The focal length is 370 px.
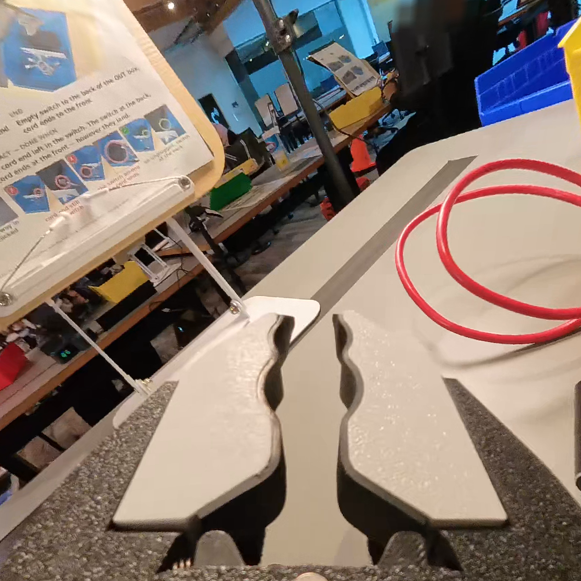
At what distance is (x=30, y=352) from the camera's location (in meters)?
1.870

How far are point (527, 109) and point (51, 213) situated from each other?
2.120 ft

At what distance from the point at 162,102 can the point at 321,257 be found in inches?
9.55

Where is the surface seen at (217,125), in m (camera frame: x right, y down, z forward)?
(-0.646, -1.459, 3.790)

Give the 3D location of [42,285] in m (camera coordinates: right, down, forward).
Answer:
(-0.211, 0.002, 0.340)

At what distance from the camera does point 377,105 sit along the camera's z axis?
2.391 m

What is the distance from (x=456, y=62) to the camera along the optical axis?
1914mm

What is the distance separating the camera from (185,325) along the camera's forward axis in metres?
1.899

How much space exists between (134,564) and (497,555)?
56 mm

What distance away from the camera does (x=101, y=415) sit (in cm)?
190.4

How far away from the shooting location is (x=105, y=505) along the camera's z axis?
0.062 m

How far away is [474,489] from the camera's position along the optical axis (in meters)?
0.060

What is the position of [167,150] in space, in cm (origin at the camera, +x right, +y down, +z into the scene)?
(-12.2, -13.4, 41.4)

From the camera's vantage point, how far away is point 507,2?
2.710m

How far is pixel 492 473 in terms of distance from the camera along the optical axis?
0.063 meters
